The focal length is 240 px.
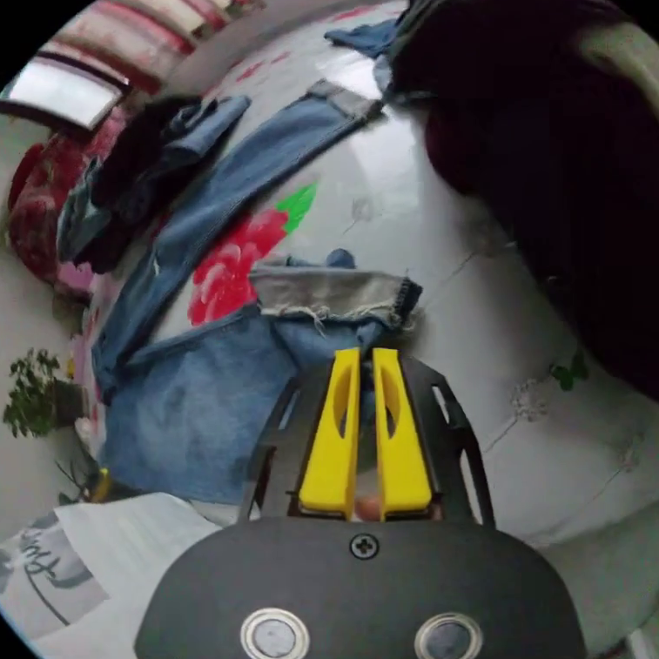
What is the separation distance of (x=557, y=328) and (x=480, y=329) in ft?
0.198

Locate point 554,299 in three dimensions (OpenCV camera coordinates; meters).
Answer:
(0.162, -0.028, 0.132)

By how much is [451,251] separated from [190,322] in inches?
12.43

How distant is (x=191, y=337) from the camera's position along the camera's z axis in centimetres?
28.0

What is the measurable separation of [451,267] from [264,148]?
327mm

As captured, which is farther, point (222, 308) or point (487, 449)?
point (222, 308)

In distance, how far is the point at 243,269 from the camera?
27.3cm

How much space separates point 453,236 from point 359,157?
0.146m

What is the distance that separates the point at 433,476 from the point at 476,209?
205 mm

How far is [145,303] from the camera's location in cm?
37.2

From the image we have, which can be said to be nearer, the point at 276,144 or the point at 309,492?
the point at 309,492

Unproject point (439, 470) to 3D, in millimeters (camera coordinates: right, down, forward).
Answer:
(31, 40, 58)

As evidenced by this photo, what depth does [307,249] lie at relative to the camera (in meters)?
0.235

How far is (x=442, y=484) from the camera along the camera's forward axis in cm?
5.4

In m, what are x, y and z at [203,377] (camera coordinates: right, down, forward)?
(-0.149, 0.052, 0.265)

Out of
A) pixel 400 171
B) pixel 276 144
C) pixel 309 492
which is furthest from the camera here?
pixel 276 144

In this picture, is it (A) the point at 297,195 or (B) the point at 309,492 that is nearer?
(B) the point at 309,492

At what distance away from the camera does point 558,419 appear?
0.375 feet

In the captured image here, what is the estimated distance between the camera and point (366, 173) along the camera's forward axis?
0.740 feet

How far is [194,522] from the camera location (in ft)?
0.723

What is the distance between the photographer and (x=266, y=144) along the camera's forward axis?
0.310 metres

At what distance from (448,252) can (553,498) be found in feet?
0.676

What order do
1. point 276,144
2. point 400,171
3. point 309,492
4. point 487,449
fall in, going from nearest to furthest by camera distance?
point 309,492 → point 487,449 → point 400,171 → point 276,144
